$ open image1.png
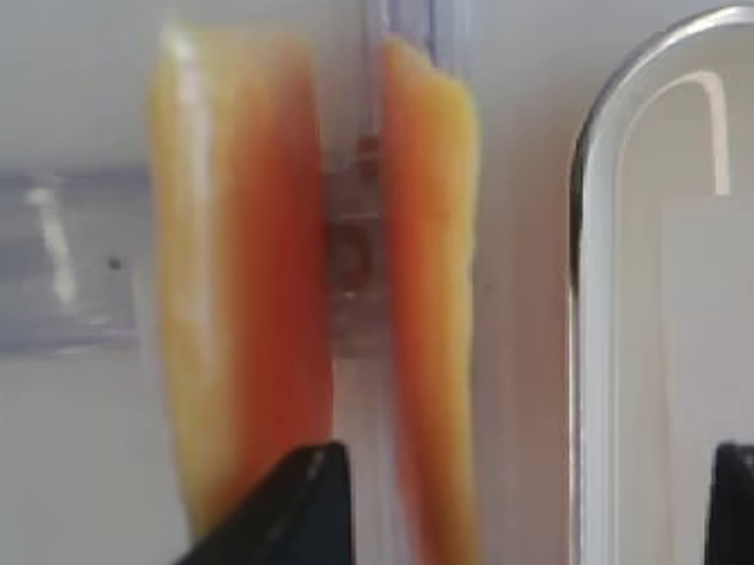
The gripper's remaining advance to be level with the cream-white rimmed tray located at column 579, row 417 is 85 mm.
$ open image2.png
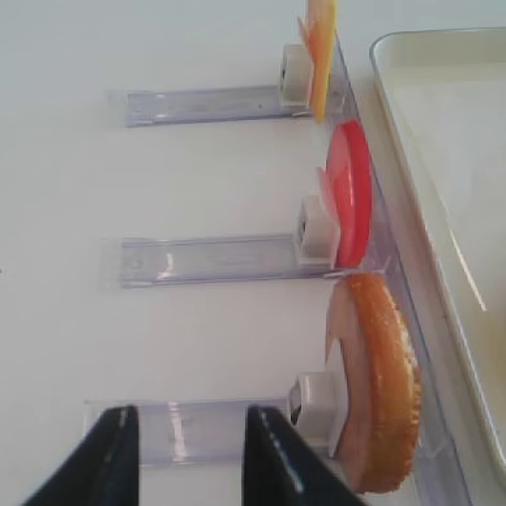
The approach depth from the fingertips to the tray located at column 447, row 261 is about 266 mm.
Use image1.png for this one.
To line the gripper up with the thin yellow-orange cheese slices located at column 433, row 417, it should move 11 mm to the left and 9 mm up.
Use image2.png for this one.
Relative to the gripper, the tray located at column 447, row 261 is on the right.
